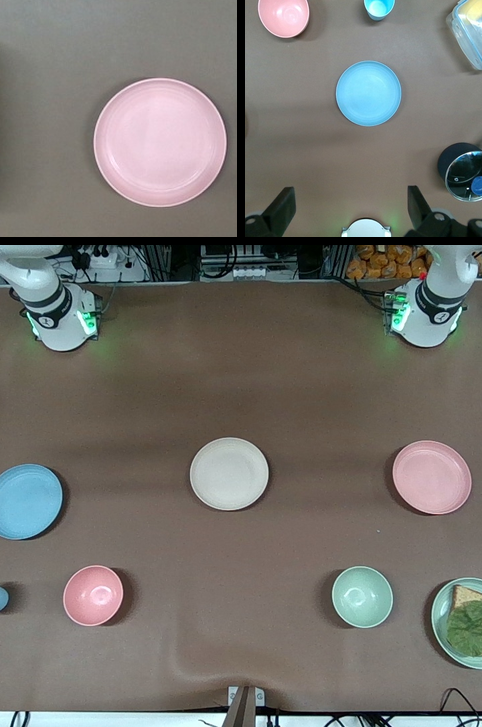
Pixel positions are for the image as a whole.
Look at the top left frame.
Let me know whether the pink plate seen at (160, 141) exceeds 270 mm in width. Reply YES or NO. NO.
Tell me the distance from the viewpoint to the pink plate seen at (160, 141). Approx. 24.8 in.
